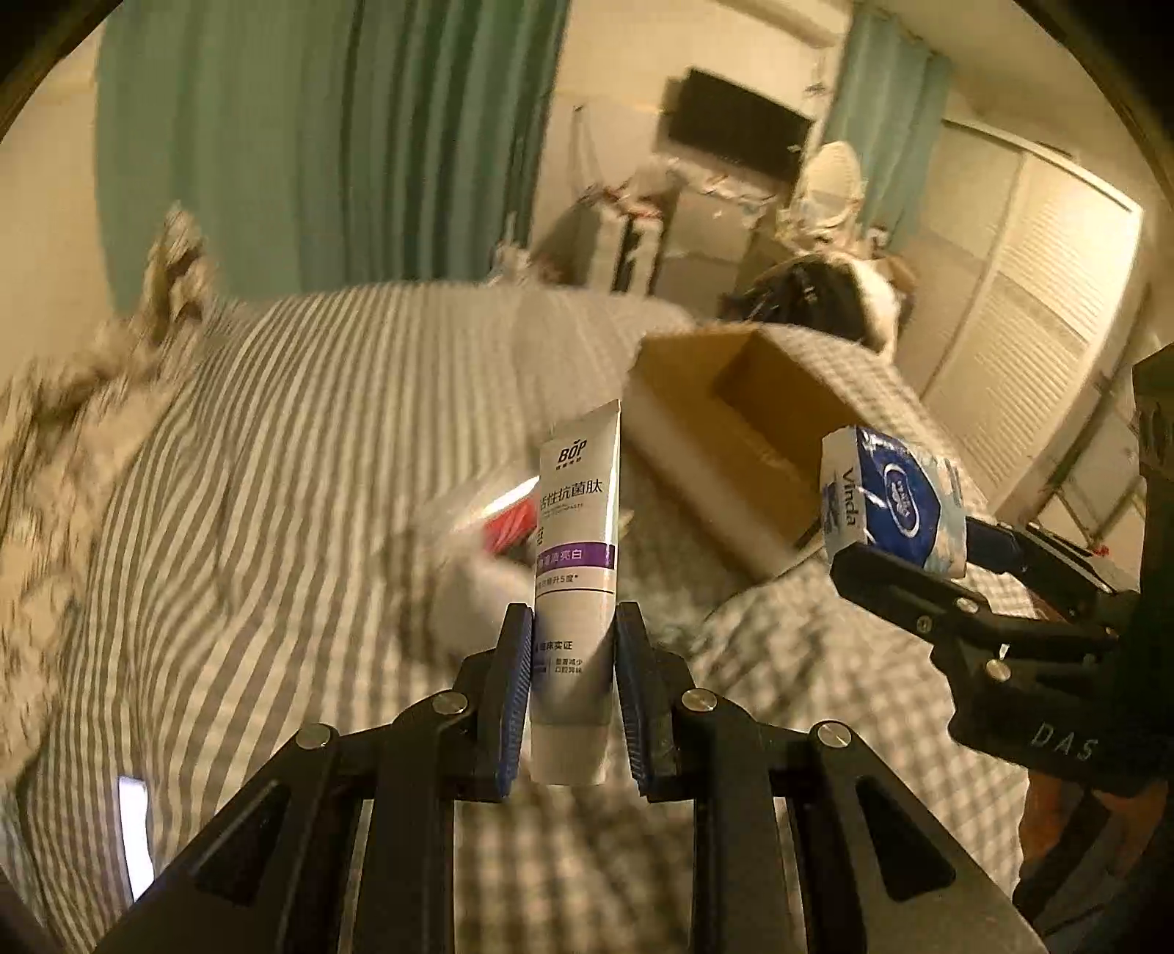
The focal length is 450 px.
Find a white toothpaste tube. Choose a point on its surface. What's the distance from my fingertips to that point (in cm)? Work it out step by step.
Where the fingertips would meet: pixel (569, 620), depth ≈ 13.1 cm
White toothpaste tube: pixel (580, 459), depth ≈ 12.5 cm
Forward = object depth - fingertip depth = 12.5 - 13.1 = -0.6 cm
Right of the fingertips ≈ 0.3 cm
Down from the fingertips ≈ -4.7 cm
Distance = sqrt(forward^2 + right^2 + down^2) = sqrt((-0.6)^2 + 0.3^2 + (-4.7)^2) = 4.7 cm
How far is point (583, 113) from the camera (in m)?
1.47
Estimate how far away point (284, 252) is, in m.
1.09
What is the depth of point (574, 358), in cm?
51.3
